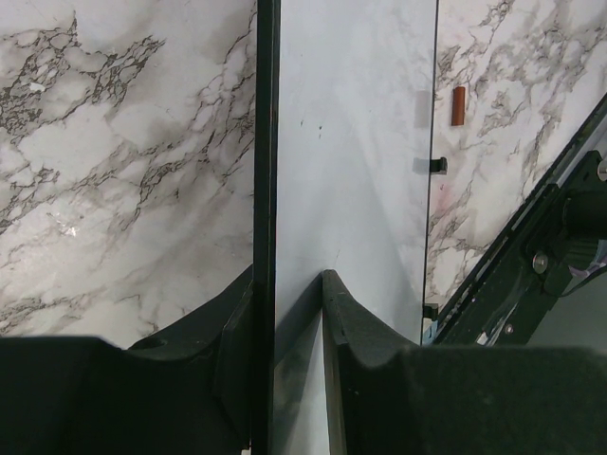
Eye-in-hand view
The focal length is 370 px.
Operator: Compare the depth of the point at 201,166 and the point at 307,176. Which is farther?
Robot: the point at 201,166
Operator: Depth estimate for the point at 105,257, please.
Robot: 10.7 inches
Operator: The point at 25,147 is how far from the camera?
Robot: 9.7 inches
Operator: Looking at this photo, what's the depth of the point at 459,325?
Robot: 17.4 inches
Operator: which one is more distant the point at 307,406 or the point at 170,319
Robot: the point at 170,319
